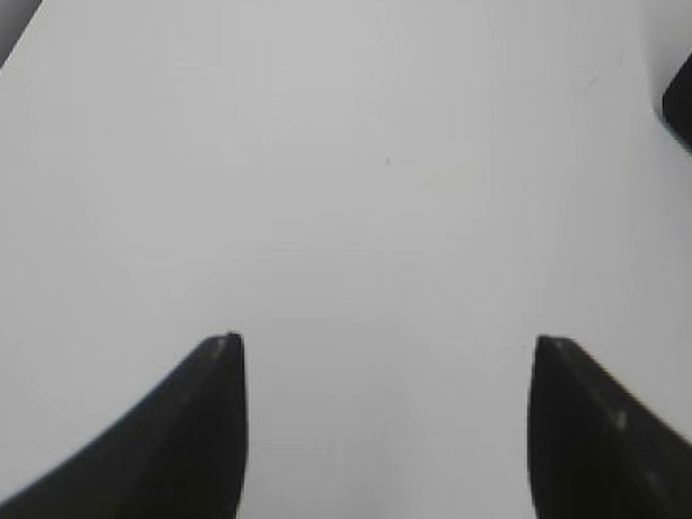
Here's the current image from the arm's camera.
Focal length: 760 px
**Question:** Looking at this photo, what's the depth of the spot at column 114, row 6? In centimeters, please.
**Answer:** 54.9

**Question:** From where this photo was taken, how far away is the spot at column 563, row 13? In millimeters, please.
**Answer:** 539

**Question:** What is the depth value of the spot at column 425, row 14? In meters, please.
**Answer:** 0.542

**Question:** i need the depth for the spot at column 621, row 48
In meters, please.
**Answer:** 0.516

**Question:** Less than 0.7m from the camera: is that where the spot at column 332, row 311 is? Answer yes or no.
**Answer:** yes

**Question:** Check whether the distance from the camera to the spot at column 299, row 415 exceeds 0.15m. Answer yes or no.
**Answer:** yes

